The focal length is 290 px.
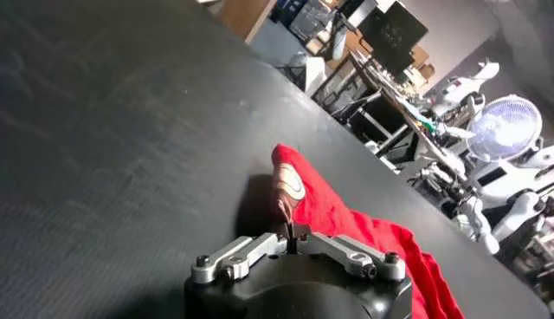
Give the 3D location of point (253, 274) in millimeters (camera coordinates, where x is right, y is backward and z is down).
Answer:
(-14, -160, 64)

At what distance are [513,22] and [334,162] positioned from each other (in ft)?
24.26

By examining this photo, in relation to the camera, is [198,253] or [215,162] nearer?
[198,253]

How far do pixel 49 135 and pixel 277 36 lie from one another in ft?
16.33

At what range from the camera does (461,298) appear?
43.1 centimetres

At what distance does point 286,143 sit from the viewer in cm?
38.2

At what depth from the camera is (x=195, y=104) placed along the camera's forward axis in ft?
0.97

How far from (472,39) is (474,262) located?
23.377 ft

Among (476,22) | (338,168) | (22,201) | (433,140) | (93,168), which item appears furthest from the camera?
(476,22)

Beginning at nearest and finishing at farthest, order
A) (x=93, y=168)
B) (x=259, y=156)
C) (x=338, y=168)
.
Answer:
(x=93, y=168), (x=259, y=156), (x=338, y=168)

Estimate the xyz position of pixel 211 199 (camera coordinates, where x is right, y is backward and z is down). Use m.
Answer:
(-0.052, -0.222, 0.031)

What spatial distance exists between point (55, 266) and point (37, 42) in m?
0.18

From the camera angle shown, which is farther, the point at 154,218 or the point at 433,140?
the point at 433,140

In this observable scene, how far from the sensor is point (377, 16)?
2587mm

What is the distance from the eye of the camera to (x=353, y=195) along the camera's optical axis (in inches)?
16.34

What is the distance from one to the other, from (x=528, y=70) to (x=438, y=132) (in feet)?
17.02

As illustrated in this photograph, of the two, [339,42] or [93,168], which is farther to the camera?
[339,42]

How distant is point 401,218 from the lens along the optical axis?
19.07 inches

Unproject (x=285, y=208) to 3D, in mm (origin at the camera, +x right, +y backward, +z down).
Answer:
(6, -241, 40)

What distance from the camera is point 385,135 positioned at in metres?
3.92

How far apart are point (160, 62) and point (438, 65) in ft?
24.80

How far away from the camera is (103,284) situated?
138 millimetres

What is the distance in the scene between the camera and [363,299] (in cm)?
13.5
